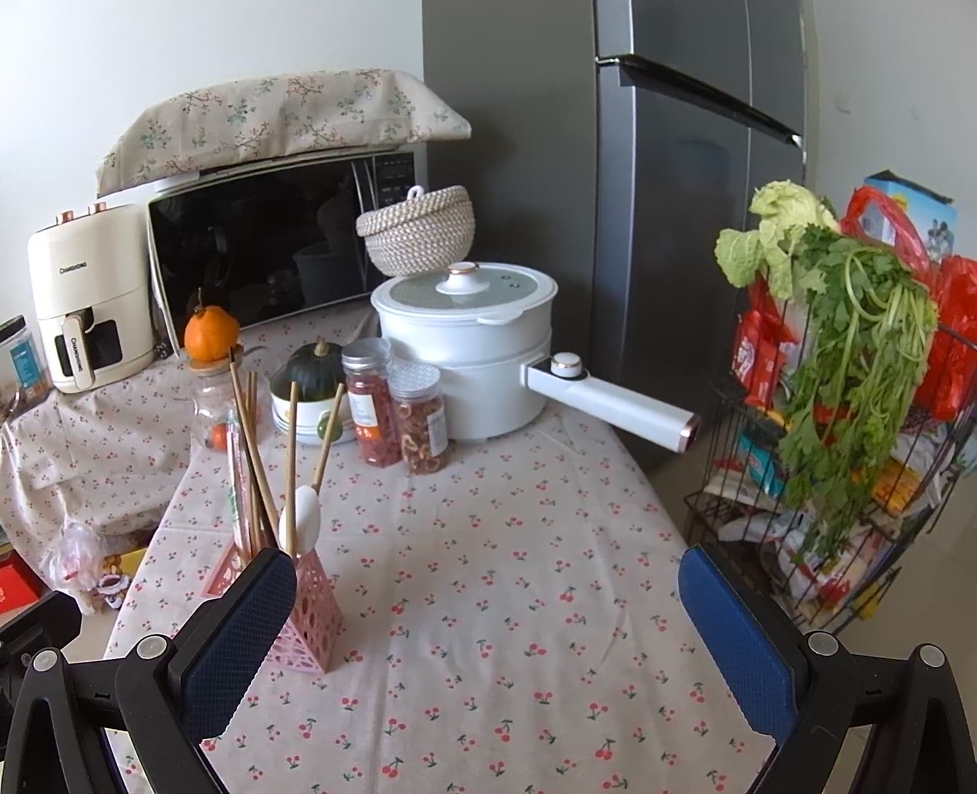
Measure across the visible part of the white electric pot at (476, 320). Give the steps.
Physical size ≈ 19.9 cm
Opposite edges: (532, 419), (539, 272)
Size in the image = √((539 - 532)² + (419 - 272)²) = 147 px
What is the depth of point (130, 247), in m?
0.54
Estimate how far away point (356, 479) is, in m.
0.53
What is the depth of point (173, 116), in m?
0.41
